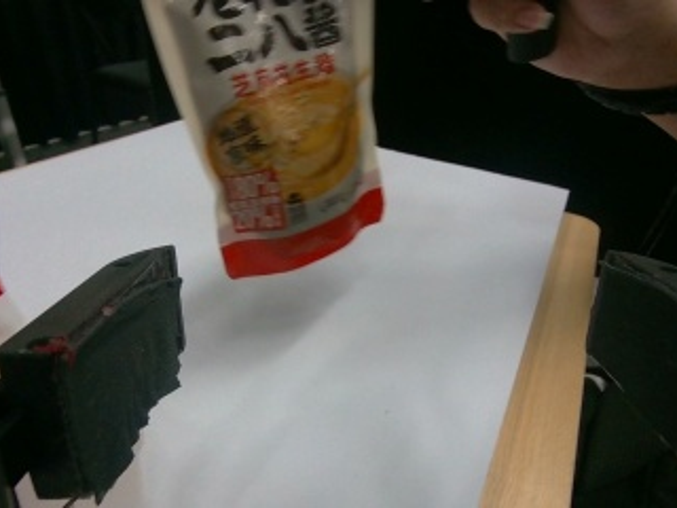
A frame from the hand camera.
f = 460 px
Prompt: Depth-wise, point (151, 479) or point (100, 49): which comes first?
A) point (151, 479)
B) point (100, 49)
Response: A

Prompt: What's the depth to point (204, 267)?
A) 28.4 inches
B) 59.8 inches
C) 6.4 inches
D) 13.5 inches
Response: D

Prompt: Please determine how far apart point (271, 405) and point (553, 53) are.
A) 17.4 inches
B) 9.4 inches
Response: B

Prompt: Depth estimate for point (553, 53), please.
A) 4.6 inches
B) 41.1 inches
C) 19.9 inches
D) 9.6 inches
Response: D

Prompt: By what amount is point (37, 117) deeper than point (489, 360)?
A) 71.3 inches
B) 127.4 inches
C) 407.2 inches
D) 227.8 inches
Response: A

Prompt: What's the z-distance of point (271, 405) from the camera?
A) 9.4 inches
B) 18.4 inches
C) 35.8 inches
Response: A

